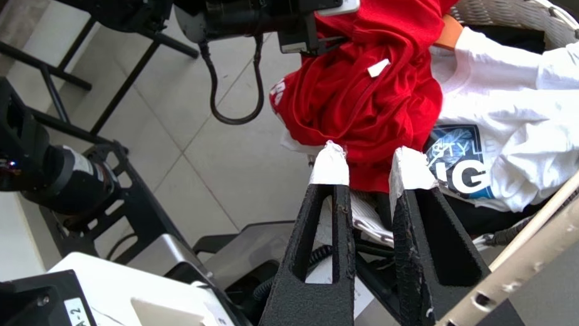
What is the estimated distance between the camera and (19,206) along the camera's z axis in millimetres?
1565

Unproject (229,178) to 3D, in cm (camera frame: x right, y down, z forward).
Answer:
(-16.1, 4.4, 114.5)

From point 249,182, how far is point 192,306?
561 mm

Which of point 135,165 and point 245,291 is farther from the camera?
point 135,165

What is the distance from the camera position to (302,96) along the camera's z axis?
516 millimetres

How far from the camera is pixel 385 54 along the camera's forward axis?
0.463 meters

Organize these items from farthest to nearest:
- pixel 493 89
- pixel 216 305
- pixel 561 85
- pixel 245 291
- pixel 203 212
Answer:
pixel 203 212 > pixel 245 291 > pixel 216 305 > pixel 493 89 > pixel 561 85

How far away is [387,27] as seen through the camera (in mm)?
457

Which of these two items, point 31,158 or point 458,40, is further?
point 31,158

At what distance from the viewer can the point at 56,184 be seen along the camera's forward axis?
2.245 feet

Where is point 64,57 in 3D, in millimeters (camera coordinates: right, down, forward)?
(-765, -361, 1503)

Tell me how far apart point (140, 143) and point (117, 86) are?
269 mm

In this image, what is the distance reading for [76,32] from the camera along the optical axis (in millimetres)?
1496

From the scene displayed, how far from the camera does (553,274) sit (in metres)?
0.654

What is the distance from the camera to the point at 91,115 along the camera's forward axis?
62.67 inches

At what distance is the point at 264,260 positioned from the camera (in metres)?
0.710

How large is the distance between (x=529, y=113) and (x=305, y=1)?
0.259 m

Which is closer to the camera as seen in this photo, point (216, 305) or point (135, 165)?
point (216, 305)

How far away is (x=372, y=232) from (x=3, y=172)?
1.674 feet

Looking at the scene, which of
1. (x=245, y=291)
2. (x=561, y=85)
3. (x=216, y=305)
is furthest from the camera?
(x=245, y=291)

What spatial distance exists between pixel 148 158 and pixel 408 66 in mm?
1083

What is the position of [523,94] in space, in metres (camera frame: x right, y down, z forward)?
(0.254, -0.074, 0.420)

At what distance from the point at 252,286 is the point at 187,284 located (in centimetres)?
16.7
